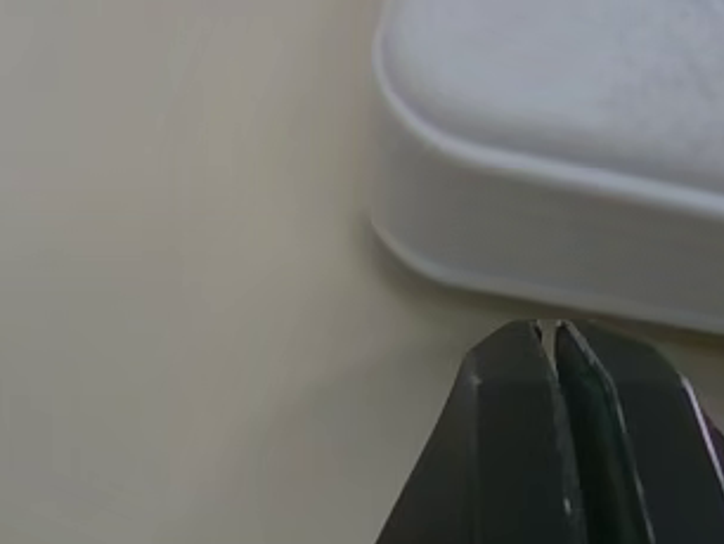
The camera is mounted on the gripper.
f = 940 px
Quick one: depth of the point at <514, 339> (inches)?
3.4 inches.

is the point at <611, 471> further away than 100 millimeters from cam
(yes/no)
No.

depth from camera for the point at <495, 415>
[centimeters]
6.9 centimeters.

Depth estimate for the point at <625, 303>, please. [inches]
4.5 inches.

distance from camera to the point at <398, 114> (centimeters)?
10.3 centimeters.

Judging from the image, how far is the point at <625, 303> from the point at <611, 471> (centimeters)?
5.3 centimeters.

